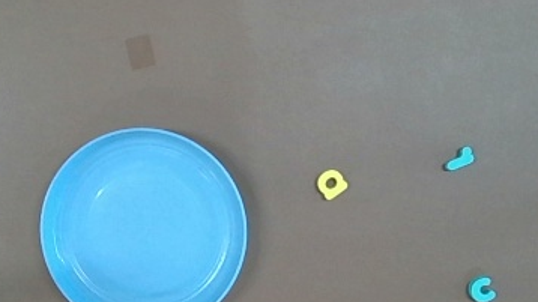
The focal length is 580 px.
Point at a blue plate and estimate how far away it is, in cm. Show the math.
Pixel: (142, 217)
Edges: (41, 230), (245, 230)
Apparent size = 245 - 41 = 204 px
True size ~ 19.5 cm
Distance from the camera = focal length * true size / apparent size = 580 * 19.5 / 204 = 55.4 cm
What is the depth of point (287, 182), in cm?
56.2
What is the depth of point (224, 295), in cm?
55.4
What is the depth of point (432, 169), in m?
0.554
